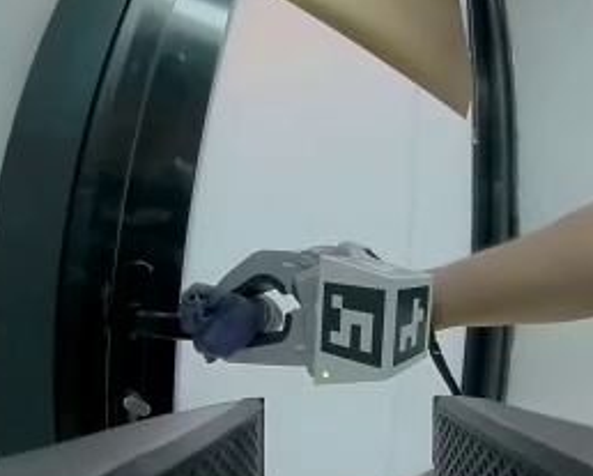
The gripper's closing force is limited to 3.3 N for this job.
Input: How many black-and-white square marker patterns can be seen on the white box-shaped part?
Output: There are two marker patterns visible on it.
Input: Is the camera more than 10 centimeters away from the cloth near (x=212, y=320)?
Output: yep
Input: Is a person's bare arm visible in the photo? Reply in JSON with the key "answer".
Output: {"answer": "yes"}
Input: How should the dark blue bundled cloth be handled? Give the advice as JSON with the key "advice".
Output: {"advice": "Grip it firmly around the bunched part, since it is soft, and avoid snagging it on the dark frame beside it."}
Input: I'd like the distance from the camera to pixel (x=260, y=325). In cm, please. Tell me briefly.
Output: It's about 30.2 centimeters away.
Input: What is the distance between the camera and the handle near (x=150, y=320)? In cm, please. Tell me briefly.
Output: 32.4 centimeters from the camera.
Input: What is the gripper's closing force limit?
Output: 3.3 N
